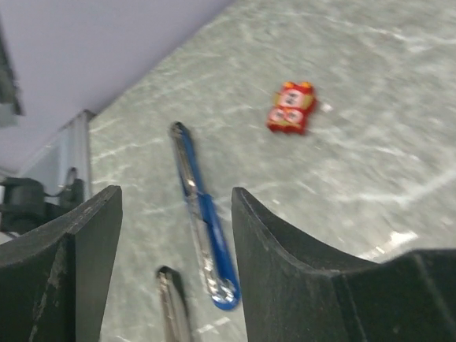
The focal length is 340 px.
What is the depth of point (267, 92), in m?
0.504
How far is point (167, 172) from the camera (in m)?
0.560
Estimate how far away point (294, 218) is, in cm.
39.7
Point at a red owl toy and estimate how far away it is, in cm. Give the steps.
Location: (294, 98)
Endpoints: (285, 132), (299, 84)
Size in the image = √((299 − 285)² + (132 − 84)²) = 50 px
True size ≈ 6.8 cm
Depth = focal length × true size ÷ size in the image = 340 × 6.8 ÷ 50 = 46.2 cm
